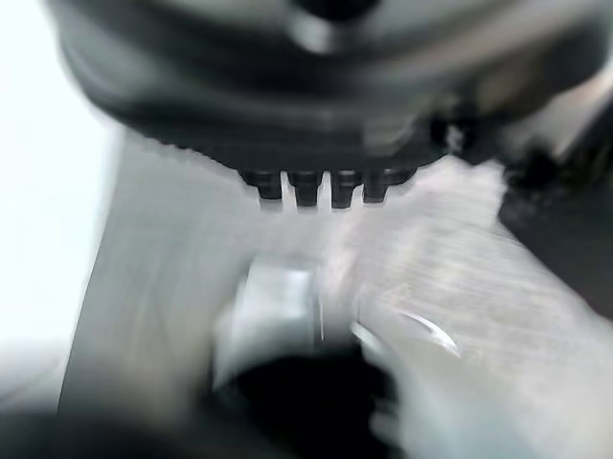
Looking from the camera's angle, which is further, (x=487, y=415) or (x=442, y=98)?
(x=487, y=415)

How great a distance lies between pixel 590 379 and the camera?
0.179m

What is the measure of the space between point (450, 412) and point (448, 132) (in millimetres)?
77

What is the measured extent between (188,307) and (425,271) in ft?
0.416

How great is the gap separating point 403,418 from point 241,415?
66mm

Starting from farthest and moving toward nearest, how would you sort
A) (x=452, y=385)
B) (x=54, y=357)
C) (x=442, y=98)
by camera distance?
(x=54, y=357)
(x=452, y=385)
(x=442, y=98)

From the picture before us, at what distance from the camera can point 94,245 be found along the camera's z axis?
0.464 feet

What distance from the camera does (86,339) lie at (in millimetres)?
128

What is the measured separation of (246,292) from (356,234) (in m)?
0.062

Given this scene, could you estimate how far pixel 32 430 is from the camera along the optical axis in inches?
3.95

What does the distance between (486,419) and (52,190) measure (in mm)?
215

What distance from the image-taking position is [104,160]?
14.6 centimetres

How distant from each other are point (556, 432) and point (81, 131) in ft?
1.031

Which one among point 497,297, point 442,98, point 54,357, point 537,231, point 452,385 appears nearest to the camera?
point 442,98

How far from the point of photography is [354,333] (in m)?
0.132

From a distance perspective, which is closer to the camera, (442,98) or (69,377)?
(442,98)

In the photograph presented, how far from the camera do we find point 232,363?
0.420 feet

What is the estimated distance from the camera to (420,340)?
0.464ft

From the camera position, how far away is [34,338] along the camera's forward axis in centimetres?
12.7

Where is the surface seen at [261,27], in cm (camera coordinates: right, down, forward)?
(-0.8, -2.9, 3.8)

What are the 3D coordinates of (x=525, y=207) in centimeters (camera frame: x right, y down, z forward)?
(4.3, -0.8, 5.9)

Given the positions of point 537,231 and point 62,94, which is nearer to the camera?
point 537,231

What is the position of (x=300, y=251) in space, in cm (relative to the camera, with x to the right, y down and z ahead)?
(-0.9, 0.4, 14.1)
